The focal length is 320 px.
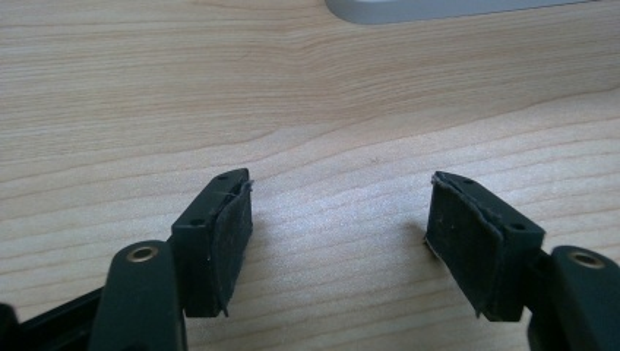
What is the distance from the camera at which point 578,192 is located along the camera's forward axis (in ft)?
0.376

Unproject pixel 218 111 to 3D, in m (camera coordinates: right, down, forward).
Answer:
(-0.038, -0.027, 0.133)

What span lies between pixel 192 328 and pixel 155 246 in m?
0.035

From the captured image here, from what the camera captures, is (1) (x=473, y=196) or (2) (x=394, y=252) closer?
(1) (x=473, y=196)

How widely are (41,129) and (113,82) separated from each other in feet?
0.111

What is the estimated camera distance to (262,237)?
0.347ft

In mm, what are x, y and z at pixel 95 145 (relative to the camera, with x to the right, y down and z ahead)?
(-84, -12, 124)

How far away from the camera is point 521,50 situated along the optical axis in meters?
0.153

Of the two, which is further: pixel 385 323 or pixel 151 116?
pixel 151 116

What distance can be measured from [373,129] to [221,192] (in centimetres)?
7.3

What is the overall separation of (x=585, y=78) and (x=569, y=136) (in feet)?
0.129

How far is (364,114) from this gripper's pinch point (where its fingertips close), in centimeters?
4.0

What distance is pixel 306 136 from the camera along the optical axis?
12.7 cm

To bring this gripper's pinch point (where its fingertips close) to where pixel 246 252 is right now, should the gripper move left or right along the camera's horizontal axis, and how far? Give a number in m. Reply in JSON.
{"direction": "left", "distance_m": 0.031}

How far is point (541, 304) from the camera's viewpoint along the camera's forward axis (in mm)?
61

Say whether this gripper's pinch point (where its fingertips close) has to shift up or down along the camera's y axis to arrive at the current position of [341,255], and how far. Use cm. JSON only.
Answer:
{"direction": "down", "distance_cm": 1.9}

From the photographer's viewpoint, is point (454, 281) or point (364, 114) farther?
point (364, 114)

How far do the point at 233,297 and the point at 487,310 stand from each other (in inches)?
2.69

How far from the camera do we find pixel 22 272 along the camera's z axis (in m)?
0.100

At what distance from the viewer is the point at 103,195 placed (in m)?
0.113

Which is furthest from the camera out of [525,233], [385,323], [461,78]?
[461,78]

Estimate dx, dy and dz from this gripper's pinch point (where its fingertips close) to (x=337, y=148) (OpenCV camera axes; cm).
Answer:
(0.0, -1.7, 1.2)

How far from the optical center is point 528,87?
0.462 ft

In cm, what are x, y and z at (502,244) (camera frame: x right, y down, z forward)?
(3.9, 1.4, 6.4)

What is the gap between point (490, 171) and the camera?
119 millimetres

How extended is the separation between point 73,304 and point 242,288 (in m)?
0.046

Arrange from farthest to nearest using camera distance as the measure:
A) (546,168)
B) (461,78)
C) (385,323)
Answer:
(461,78), (546,168), (385,323)
